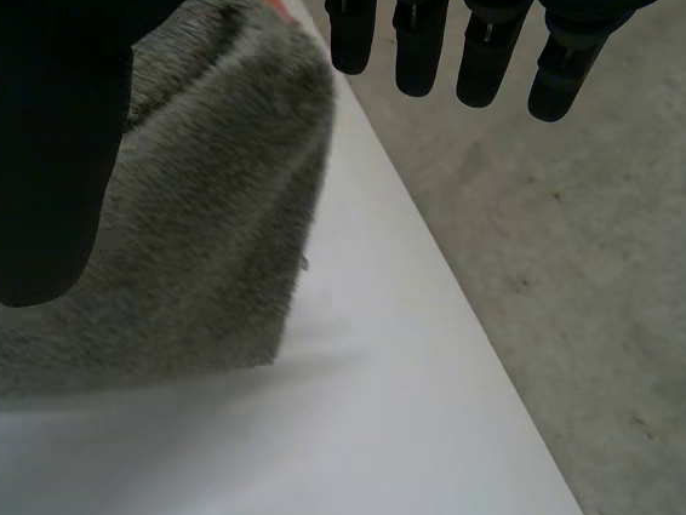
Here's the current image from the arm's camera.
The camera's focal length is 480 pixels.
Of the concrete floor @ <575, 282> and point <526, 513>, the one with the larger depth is the concrete floor @ <575, 282>.
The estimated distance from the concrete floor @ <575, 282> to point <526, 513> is 283 mm.
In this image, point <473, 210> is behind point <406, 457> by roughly 335 mm.
